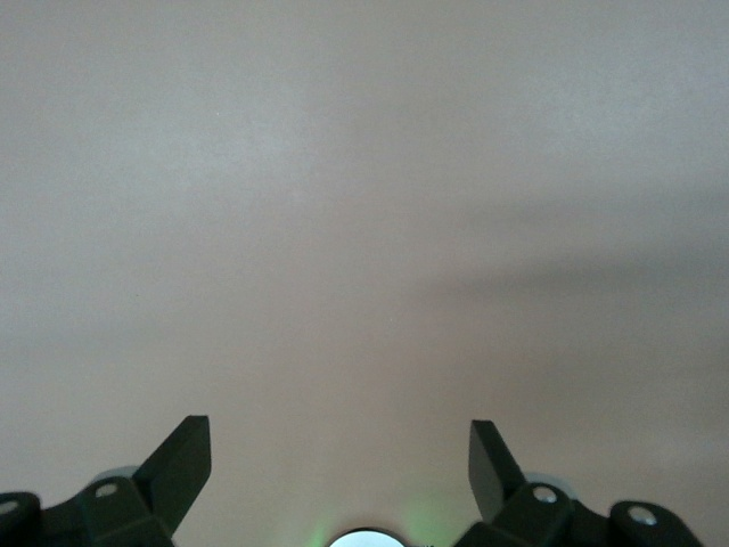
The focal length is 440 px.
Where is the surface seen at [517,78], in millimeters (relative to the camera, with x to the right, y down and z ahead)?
(182, -244, 533)

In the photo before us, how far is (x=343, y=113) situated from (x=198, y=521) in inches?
25.46

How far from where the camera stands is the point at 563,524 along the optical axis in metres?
0.096

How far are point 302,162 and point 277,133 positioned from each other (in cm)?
4.6

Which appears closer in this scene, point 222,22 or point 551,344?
point 222,22

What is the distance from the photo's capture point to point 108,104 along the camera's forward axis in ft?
1.801

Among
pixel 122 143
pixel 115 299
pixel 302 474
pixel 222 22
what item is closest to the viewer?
pixel 222 22

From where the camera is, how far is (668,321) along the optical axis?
0.599 m

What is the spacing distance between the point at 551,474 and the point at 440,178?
0.468m

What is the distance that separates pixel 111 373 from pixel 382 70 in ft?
1.835

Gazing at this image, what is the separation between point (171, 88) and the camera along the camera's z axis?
1.784 feet

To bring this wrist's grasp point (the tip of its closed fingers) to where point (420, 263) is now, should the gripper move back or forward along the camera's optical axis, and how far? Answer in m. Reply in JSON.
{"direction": "forward", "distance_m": 0.423}

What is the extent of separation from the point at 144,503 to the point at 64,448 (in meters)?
0.717

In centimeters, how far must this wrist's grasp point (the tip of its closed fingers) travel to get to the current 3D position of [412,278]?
43.9

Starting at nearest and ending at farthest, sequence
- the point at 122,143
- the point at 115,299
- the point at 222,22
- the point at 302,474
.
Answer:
1. the point at 222,22
2. the point at 122,143
3. the point at 115,299
4. the point at 302,474

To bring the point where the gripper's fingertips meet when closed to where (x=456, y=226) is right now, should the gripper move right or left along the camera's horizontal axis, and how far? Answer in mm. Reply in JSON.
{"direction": "right", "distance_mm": 125}

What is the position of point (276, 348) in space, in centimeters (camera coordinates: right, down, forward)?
(-12.9, 9.8, 61.9)

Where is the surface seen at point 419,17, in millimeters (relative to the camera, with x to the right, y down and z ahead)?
(61, -310, 521)

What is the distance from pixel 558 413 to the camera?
2.076ft

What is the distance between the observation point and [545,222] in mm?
572

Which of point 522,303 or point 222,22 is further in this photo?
point 522,303

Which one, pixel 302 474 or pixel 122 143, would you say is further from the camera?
pixel 302 474

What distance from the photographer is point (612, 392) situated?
2.046 ft

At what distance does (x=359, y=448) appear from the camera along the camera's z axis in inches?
25.65

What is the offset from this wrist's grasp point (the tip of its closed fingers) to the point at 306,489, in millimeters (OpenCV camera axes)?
(-83, 259, 505)

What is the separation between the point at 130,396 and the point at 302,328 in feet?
0.910

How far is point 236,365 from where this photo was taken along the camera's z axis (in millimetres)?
626
